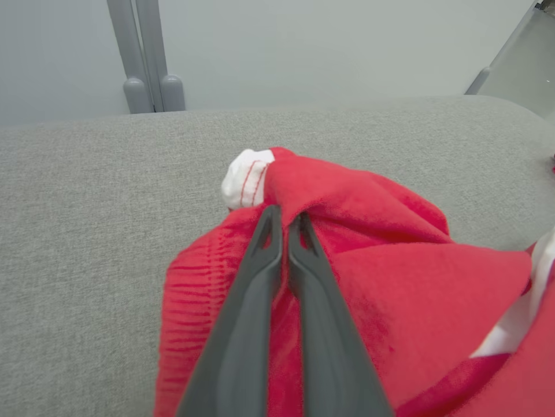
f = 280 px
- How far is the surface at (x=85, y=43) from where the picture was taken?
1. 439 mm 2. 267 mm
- 1. 439 mm
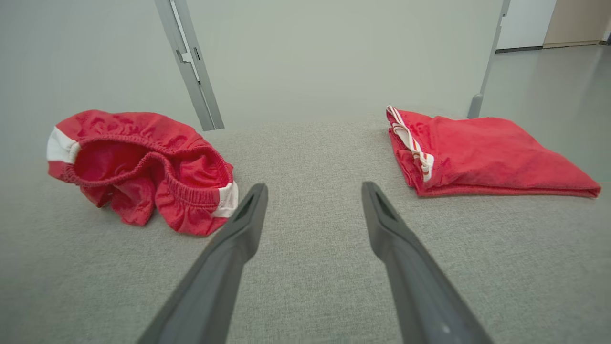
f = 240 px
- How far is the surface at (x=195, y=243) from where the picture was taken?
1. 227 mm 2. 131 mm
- 1. 227 mm
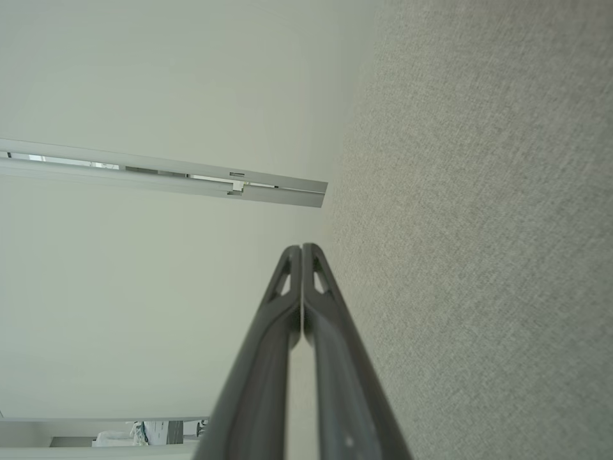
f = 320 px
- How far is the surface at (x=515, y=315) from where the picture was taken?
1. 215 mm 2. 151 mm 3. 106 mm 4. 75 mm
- 2. 151 mm
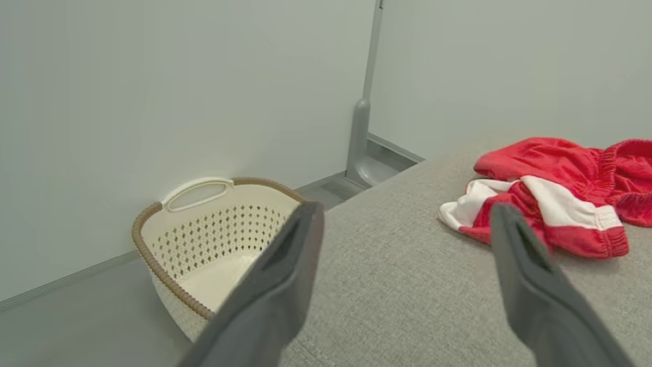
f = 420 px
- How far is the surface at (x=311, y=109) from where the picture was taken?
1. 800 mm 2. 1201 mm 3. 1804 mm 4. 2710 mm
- 1. 800 mm
